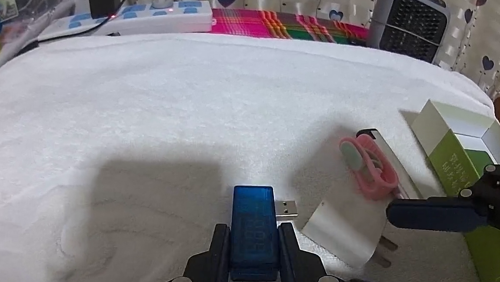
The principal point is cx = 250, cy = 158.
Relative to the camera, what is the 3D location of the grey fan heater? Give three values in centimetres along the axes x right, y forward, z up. 22.1, 28.6, 19.6
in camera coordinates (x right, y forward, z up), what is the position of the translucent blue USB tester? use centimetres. 0.1, 11.6, -2.9
